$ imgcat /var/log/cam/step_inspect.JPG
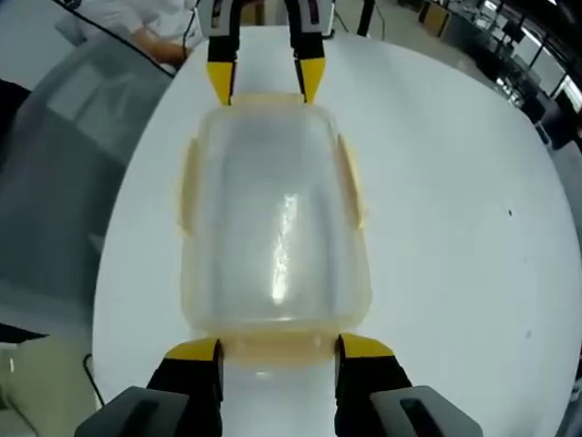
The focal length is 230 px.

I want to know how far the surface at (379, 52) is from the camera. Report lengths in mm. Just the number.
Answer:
413
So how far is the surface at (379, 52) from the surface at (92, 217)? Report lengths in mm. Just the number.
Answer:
635
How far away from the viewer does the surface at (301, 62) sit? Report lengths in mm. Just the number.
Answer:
154
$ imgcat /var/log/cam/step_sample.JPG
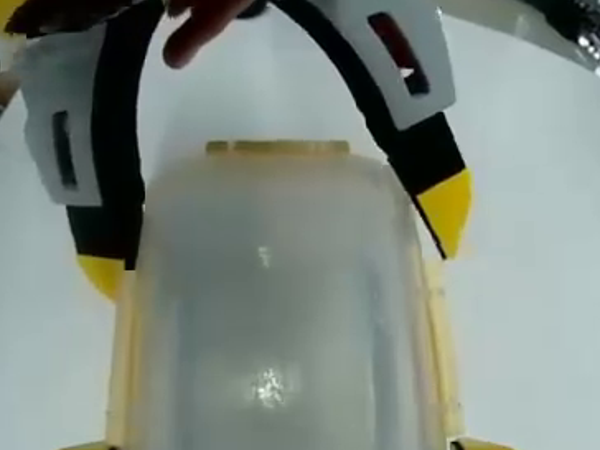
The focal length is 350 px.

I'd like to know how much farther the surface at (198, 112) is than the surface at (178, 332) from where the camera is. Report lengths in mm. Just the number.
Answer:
112
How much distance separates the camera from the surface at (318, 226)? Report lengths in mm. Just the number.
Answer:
188
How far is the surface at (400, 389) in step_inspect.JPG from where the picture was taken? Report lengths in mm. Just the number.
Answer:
56
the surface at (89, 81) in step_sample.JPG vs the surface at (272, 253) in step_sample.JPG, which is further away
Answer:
surface at (272, 253) in step_sample.JPG
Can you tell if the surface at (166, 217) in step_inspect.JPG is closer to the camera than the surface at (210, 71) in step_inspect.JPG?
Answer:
No
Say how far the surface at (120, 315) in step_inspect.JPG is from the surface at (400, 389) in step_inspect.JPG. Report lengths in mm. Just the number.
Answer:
251
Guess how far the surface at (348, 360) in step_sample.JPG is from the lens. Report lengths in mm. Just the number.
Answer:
153
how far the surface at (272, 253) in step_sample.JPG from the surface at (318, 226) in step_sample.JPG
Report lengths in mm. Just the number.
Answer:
29
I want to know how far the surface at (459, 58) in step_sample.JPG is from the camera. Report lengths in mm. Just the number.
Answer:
362
